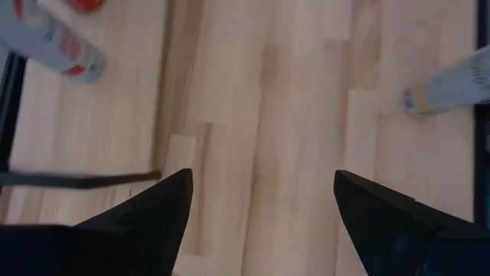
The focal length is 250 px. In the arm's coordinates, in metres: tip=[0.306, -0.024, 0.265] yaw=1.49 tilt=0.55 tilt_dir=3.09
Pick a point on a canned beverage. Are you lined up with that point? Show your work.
Canned beverage: pixel (36, 35)
Going straight down, the gripper lands at: (257, 189)
Error right in the image ≈ -0.225 m
Error up in the image ≈ 0.151 m
Image right, in the arm's axes = (cos(yaw), sin(yaw)) = (cos(1.49), sin(1.49)) = (0.081, 0.997)
Image up, in the arm's axes = (-sin(yaw), cos(yaw)) = (-0.997, 0.081)
Move = error right * image right + error up * image up = -0.225 * (0.081, 0.997) + 0.151 * (-0.997, 0.081) = (-0.169, -0.212) m
Goal = tip + move = (0.306, -0.024) + (-0.169, -0.212) = (0.137, -0.236) m
Distance to move = sqrt((-0.169)^2 + (-0.212)^2) = 0.271 m
Lined up (within 0.02 m)? 0.271 >= 0.02, so no
